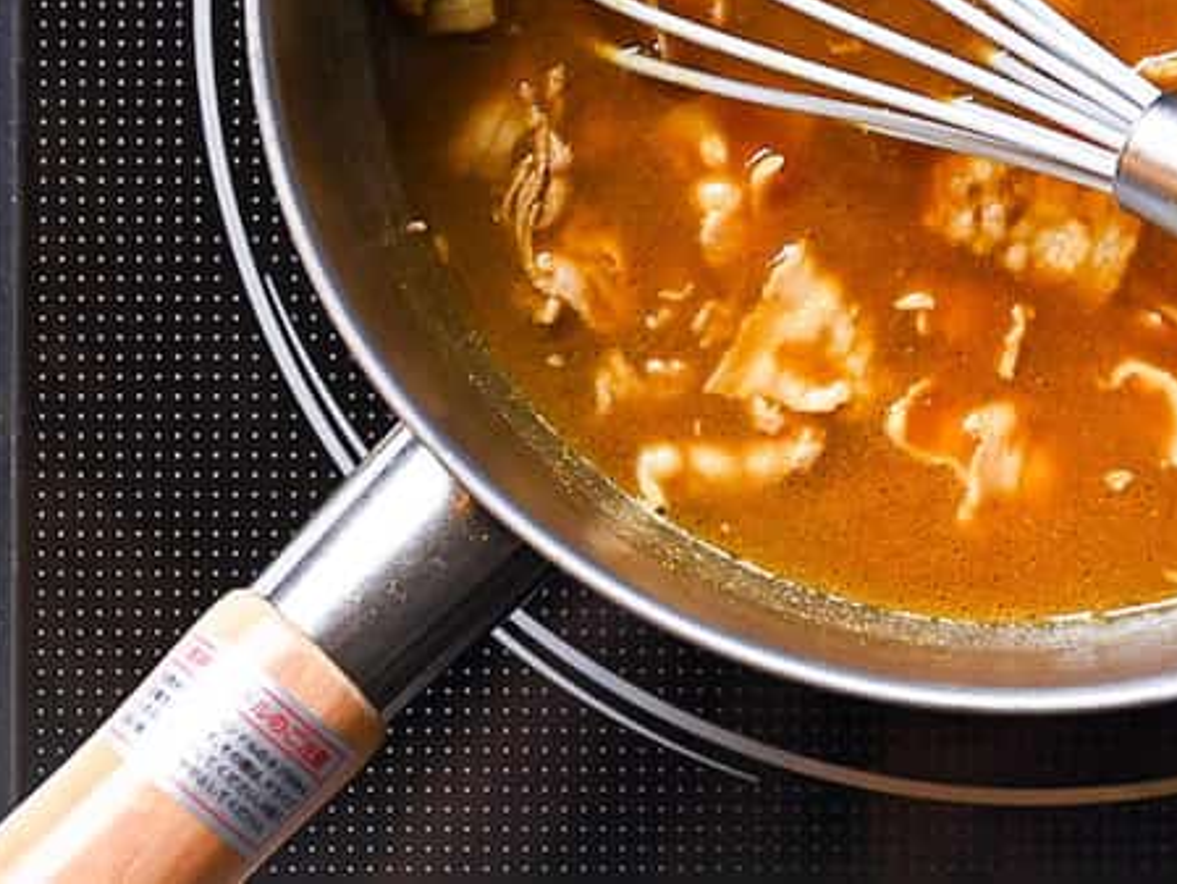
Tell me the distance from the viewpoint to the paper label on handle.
489 mm.
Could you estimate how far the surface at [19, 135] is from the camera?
564 mm.
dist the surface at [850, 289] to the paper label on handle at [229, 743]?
110 mm.
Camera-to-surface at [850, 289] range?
541 mm.
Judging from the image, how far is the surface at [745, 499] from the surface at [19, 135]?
128 mm.
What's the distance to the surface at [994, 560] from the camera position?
537 mm.
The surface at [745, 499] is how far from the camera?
538 mm.
